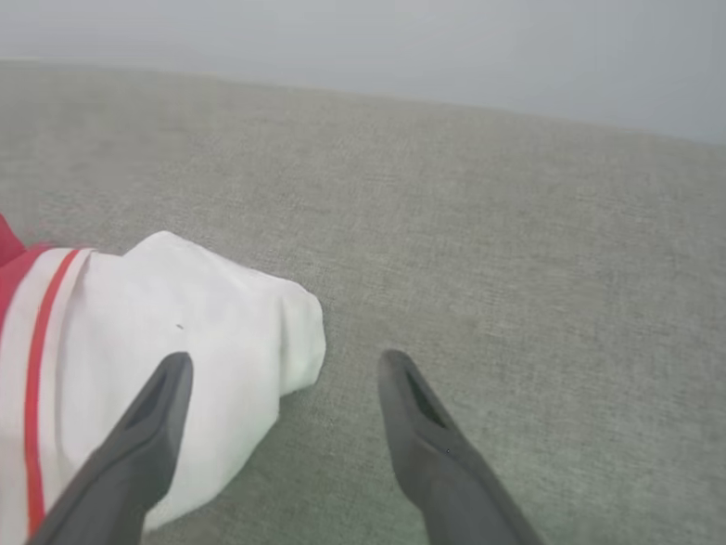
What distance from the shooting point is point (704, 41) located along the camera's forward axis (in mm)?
367

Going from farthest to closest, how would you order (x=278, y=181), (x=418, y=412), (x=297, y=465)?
1. (x=278, y=181)
2. (x=297, y=465)
3. (x=418, y=412)

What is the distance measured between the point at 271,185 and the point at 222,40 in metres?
0.263

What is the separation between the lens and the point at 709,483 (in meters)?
0.173

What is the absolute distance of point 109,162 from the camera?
0.908 ft

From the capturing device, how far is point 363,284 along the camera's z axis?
0.218m

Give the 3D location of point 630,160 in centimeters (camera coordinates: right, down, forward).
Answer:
(14.3, -6.1, 28.0)

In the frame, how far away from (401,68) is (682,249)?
276 mm

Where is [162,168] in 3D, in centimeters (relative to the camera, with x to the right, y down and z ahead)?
(-12.4, -6.5, 27.2)

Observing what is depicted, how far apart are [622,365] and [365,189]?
0.466 feet

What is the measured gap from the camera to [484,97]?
16.94 inches

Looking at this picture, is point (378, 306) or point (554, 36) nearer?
point (378, 306)

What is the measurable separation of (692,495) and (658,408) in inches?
1.19

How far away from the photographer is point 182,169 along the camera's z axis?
0.890 feet

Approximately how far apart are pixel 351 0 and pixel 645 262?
0.301 metres

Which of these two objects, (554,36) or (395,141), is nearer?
(395,141)

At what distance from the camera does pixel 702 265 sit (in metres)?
0.234

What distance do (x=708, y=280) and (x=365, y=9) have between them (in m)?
0.312

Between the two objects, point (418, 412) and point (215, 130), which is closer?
point (418, 412)

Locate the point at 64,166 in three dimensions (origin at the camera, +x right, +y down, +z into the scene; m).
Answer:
(-0.197, -0.071, 0.277)

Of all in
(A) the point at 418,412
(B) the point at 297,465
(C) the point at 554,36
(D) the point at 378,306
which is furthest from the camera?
(C) the point at 554,36

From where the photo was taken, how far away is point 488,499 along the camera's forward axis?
7.2cm

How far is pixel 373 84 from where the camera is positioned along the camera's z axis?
1.445 ft
